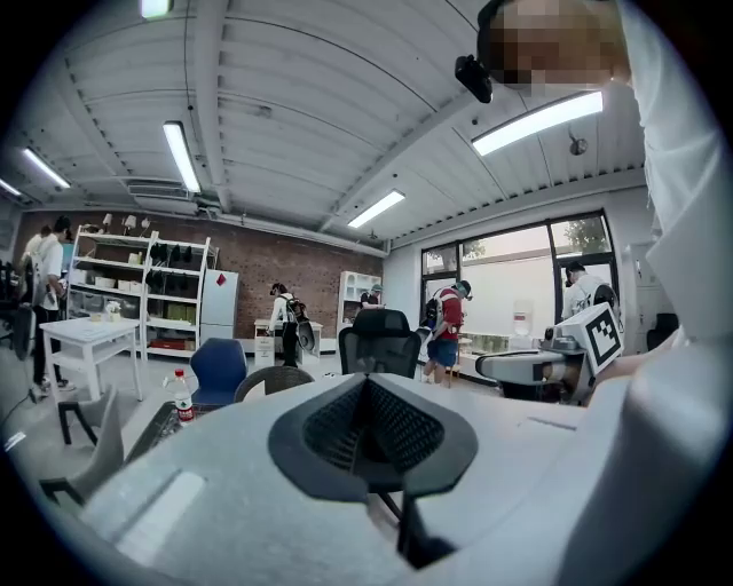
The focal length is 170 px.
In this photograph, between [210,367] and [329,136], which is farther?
[329,136]

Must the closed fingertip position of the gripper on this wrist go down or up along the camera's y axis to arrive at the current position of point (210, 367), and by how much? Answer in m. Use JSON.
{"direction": "down", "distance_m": 0.521}

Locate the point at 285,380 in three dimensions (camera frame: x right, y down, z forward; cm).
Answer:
(-55.4, 65.6, 108.1)

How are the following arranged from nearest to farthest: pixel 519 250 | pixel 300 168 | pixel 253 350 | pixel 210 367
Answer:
pixel 210 367
pixel 300 168
pixel 519 250
pixel 253 350

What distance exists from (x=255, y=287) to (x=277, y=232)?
1168mm

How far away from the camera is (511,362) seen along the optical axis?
15.1 cm

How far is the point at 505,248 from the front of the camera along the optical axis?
8.067 ft

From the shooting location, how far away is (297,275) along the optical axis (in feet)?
11.479

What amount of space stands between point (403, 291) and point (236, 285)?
3427mm

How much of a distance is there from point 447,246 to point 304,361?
364.1cm

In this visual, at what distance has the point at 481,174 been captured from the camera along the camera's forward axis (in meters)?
1.744

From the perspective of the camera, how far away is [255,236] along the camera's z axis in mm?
3072

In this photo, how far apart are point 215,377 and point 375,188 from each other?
9.316 feet

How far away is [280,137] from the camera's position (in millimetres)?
1429

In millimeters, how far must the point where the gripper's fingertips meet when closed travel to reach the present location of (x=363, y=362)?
989

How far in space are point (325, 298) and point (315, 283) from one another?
1.329 ft

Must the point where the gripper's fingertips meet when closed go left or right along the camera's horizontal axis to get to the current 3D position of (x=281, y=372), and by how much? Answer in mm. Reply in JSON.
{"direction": "left", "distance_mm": 600}

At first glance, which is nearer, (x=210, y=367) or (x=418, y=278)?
(x=210, y=367)

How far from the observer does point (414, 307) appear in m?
3.801

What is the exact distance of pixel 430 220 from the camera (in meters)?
3.175

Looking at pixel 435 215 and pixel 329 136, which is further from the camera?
pixel 435 215

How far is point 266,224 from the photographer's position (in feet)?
9.369

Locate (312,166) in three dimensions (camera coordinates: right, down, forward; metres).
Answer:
(-0.678, -1.606, 1.939)

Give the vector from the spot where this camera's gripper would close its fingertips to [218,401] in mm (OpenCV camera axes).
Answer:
(-999, 716, 728)

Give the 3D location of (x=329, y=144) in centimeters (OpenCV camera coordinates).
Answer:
(-38.8, -162.3, 159.1)

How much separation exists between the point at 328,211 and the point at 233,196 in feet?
5.842

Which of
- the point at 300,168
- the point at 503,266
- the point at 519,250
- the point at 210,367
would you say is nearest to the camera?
the point at 210,367
